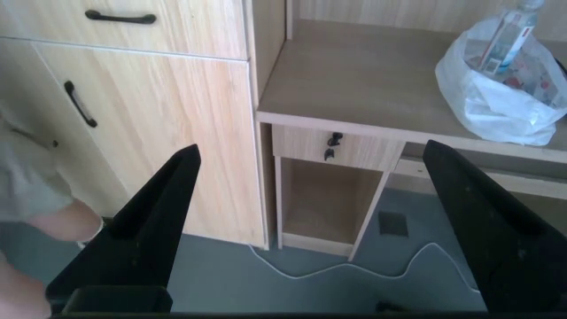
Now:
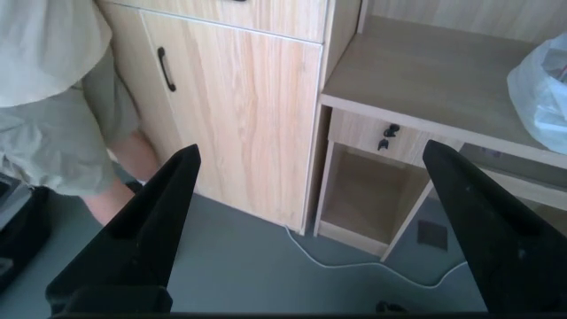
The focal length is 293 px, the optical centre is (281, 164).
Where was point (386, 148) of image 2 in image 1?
[333, 157]
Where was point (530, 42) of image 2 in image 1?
[449, 31]
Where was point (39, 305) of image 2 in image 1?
out of view
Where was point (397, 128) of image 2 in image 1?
[340, 136]
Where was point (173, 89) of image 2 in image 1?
[93, 125]
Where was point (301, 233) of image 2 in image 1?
[266, 248]
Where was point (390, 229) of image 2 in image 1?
[352, 228]
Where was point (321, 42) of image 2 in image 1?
[245, 59]
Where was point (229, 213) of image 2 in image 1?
[187, 241]
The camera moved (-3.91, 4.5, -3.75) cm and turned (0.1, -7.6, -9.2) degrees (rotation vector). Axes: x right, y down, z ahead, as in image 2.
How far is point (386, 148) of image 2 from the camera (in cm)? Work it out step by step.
Same point in image 1: (333, 157)
Lens distortion: small
Corrected for the turn = (333, 157) rotated by (-0.1, 7.6, 9.2) degrees = (375, 169)
Disparity in y = 169 − 148 = 21 px
Pixels from centre = 169 − 164 = 5 px
Depth = (focal length × move down − pixels from centre × move ahead) ÷ disparity = (293 × 4.5 − 5 × (-3.75)) ÷ 21 = (1318.5 − (-18.75)) ÷ 21 = 1337.25 ÷ 21 = 63.7 cm
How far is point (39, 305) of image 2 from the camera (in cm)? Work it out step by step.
Same point in image 1: out of view, so can't triangulate
Estimated depth ≈ 100.7 cm
